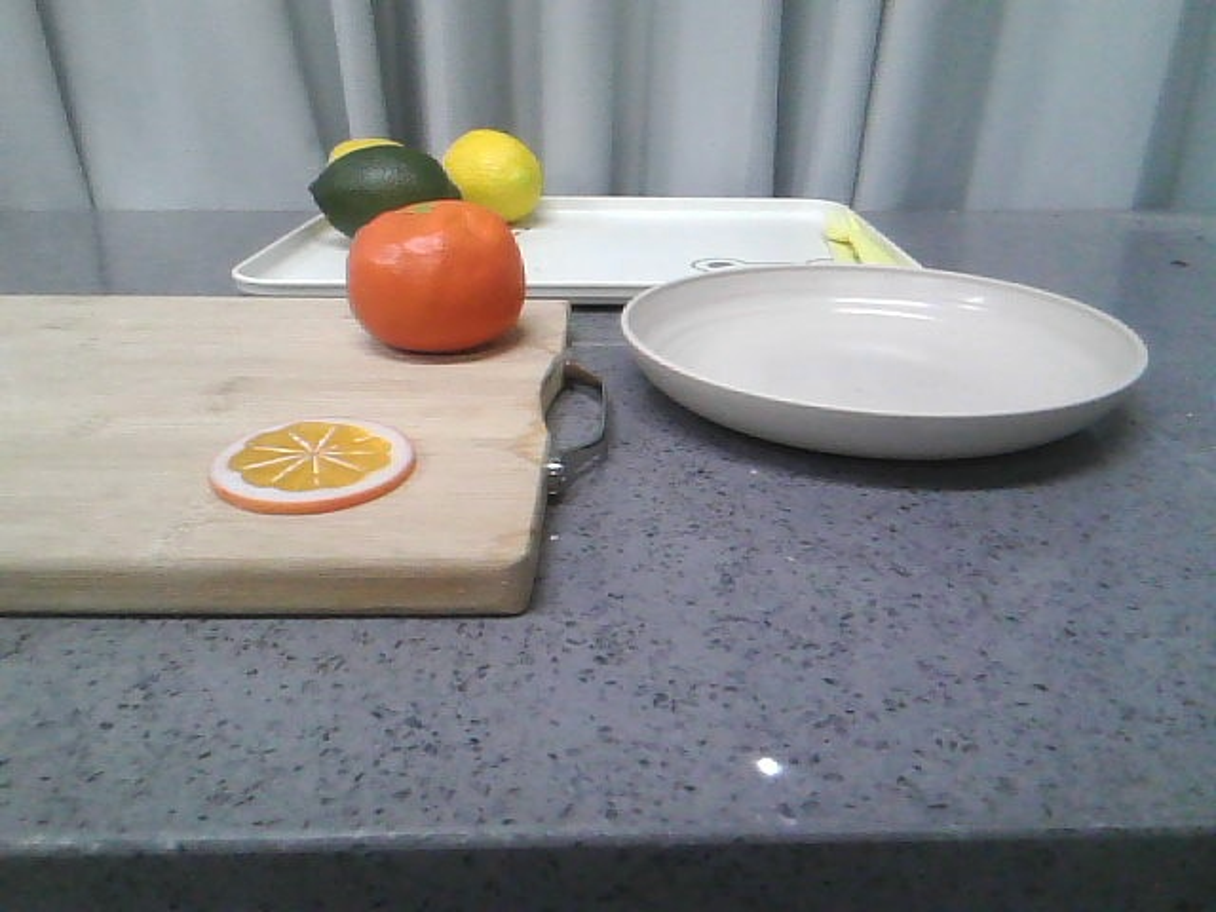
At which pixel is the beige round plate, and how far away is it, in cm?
(1000, 356), 40.6 cm
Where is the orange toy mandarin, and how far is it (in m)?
(428, 274), 0.343 m
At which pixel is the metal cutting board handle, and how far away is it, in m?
(565, 373), 0.380 m
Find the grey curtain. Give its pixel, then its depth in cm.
(107, 105), 74.1 cm
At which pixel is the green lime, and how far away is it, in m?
(358, 185), 0.575 m
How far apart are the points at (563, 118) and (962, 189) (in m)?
0.356
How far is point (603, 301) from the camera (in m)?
0.486
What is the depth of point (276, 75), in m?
0.714
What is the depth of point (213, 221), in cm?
76.1
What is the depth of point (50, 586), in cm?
23.1
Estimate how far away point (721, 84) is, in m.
0.724
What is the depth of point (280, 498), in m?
0.250
